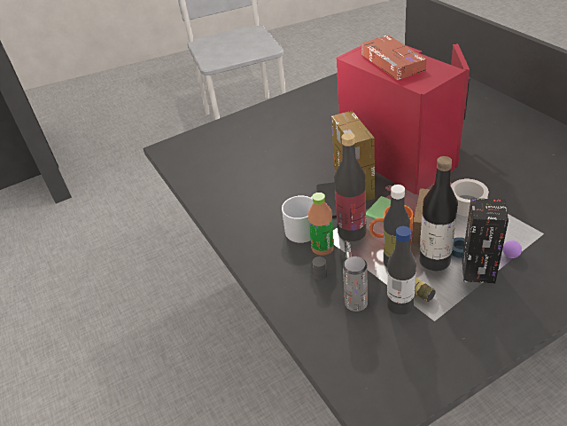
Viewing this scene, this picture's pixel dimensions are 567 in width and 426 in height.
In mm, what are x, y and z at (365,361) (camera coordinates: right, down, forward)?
(173, 314, 1187)

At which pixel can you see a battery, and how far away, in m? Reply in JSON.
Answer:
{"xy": [423, 290], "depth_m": 1.275}

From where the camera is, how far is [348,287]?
123.9 cm

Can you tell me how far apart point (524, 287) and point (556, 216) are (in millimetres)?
278

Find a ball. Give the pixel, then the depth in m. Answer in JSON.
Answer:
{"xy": [512, 248], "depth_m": 1.332}

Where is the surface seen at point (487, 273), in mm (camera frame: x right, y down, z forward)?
(469, 139, 1289)

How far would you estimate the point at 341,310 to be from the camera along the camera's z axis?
1296 mm

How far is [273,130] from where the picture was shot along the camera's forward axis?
1.904 metres

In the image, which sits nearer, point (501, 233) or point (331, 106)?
point (501, 233)

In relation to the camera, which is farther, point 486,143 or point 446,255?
point 486,143

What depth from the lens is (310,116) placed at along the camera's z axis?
1942mm

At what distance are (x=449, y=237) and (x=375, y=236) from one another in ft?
0.669

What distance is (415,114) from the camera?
1418 millimetres

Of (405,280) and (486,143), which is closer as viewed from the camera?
(405,280)

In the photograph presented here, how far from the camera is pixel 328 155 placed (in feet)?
5.769

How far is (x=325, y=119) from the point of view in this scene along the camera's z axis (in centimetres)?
191.9

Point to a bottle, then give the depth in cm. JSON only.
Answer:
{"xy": [350, 193], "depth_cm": 135.6}

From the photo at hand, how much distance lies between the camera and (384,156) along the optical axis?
1.603 m

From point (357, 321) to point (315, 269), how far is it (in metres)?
0.165

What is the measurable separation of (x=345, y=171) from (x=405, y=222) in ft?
0.602
